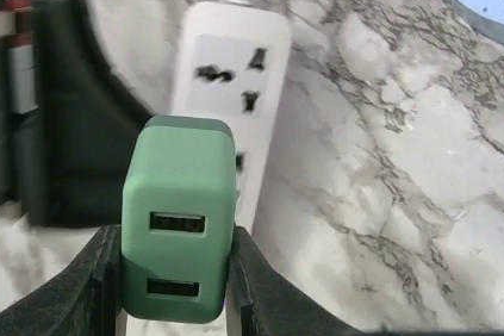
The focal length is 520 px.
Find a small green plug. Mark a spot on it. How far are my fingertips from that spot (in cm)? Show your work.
Where the fingertips would meet: at (177, 235), depth ≈ 14.9 cm
Small green plug: at (180, 175), depth ≈ 11.7 cm
Ahead = object depth − fingertip depth = 11.7 − 14.9 = -3.2 cm
Right of the fingertips ≈ 0.2 cm
Down from the fingertips ≈ -1.8 cm
Straight-line distance = √(ahead² + right² + down²) = √((-3.2)² + 0.2² + (-1.8)²) = 3.7 cm
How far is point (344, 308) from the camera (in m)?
0.263
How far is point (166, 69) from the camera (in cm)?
35.2
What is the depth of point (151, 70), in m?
0.360
